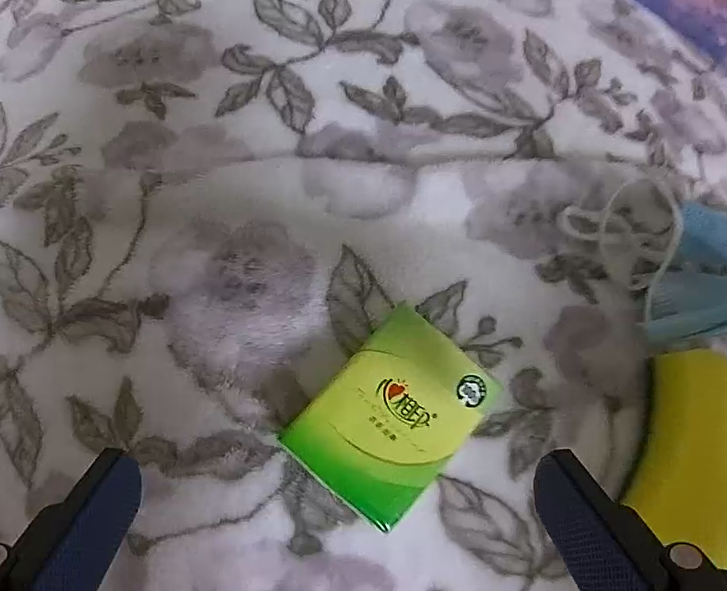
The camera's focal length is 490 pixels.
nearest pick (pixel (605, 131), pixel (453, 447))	pixel (453, 447)
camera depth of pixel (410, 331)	0.16 metres
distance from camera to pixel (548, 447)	0.18 metres
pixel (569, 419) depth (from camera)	0.18 metres
